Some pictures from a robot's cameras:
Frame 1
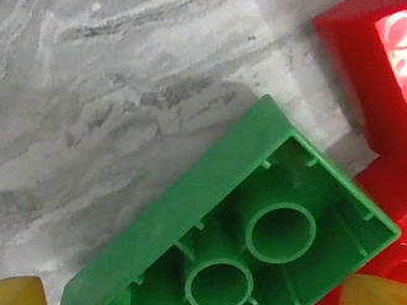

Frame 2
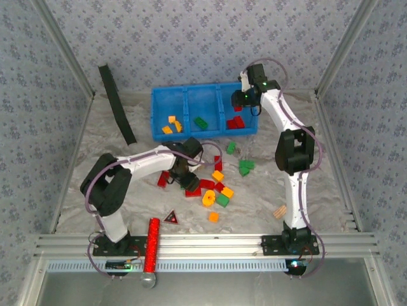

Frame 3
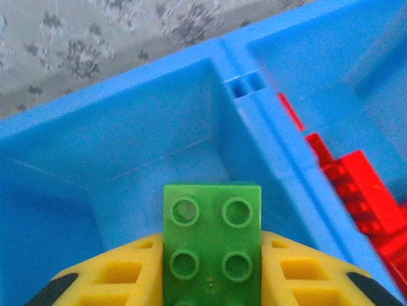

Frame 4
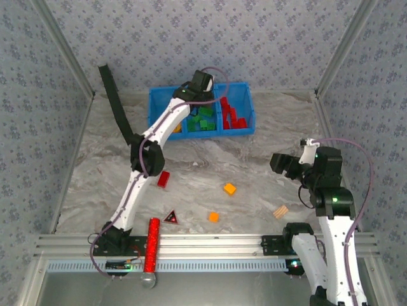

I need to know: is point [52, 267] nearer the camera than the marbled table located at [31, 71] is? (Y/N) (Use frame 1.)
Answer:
N
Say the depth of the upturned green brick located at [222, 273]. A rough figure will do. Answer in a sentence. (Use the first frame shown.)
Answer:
Seen from the camera, the upturned green brick located at [222, 273] lies at a depth of 10 cm.
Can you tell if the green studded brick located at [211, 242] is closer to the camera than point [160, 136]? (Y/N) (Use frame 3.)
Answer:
Y
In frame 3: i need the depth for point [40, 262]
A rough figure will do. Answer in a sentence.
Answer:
Point [40, 262] has a depth from the camera of 14 cm.
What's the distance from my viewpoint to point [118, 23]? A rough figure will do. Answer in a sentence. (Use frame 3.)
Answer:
The z-distance from the camera to point [118, 23] is 22 cm.
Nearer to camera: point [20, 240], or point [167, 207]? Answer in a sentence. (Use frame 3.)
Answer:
In the depth comparison of point [20, 240] and point [167, 207], the closer one is point [167, 207].
